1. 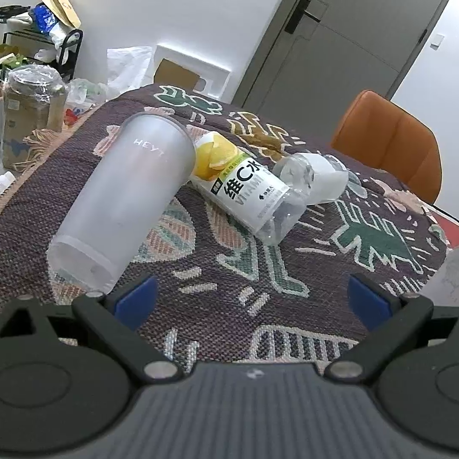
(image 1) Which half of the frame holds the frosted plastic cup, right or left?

left

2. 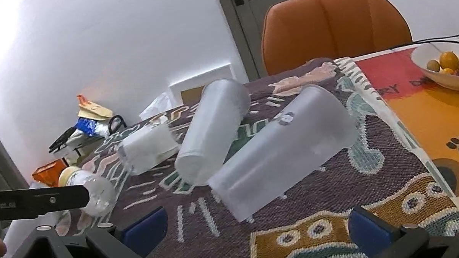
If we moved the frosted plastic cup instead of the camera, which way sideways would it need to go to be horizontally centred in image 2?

left

